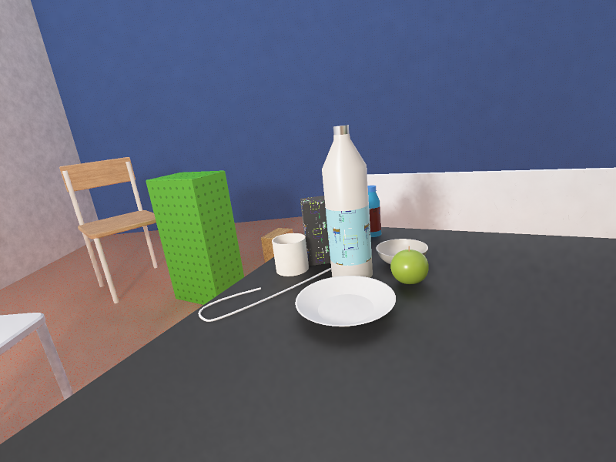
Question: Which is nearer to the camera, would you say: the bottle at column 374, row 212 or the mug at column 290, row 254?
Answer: the mug

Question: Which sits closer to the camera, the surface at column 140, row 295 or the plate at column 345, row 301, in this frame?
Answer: the plate at column 345, row 301

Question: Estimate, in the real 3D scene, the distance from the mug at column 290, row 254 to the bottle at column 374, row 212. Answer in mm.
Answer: 302mm

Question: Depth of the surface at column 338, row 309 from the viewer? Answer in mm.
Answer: 603mm

